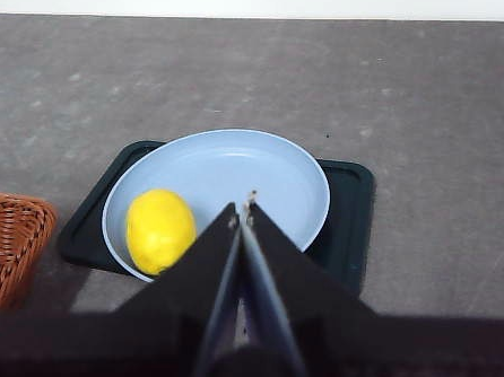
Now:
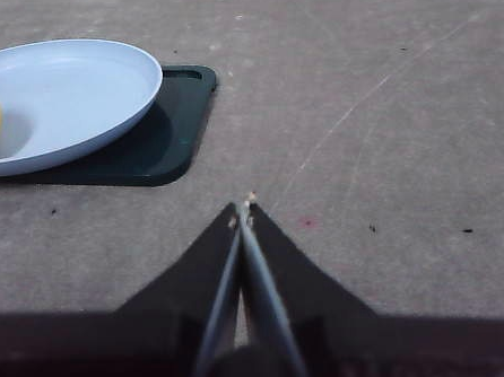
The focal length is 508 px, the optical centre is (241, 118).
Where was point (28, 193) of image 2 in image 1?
hidden
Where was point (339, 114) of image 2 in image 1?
[503, 241]
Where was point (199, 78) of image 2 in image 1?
[357, 181]
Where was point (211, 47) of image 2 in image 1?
[363, 133]
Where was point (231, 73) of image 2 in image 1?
[386, 172]
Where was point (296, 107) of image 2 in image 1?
[457, 227]
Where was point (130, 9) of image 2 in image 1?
[278, 73]
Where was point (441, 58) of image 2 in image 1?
out of view
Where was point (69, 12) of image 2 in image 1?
[222, 74]
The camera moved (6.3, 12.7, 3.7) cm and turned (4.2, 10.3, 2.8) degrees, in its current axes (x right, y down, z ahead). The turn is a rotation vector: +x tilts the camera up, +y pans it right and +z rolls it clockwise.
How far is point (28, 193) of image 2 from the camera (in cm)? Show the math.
Same point in image 1: hidden, so can't triangulate
Depth ≈ 34.1 cm
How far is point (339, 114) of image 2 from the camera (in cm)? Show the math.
Same point in image 1: (503, 241)
Lens distortion: small
With the camera's turn undone = (503, 241) rotated by (-4.2, -10.3, -2.8) degrees = (406, 261)
Disparity in y = 261 - 114 = 147 px
Pixels from centre = 261 - 118 = 143 px
Depth = (focal length * move down - pixels from centre * move ahead) / disparity = (508 * 12.7 - 143 * 3.7) / 147 = (6451.6 - 529.1) / 147 = 5922.5 / 147 = 40.3 cm
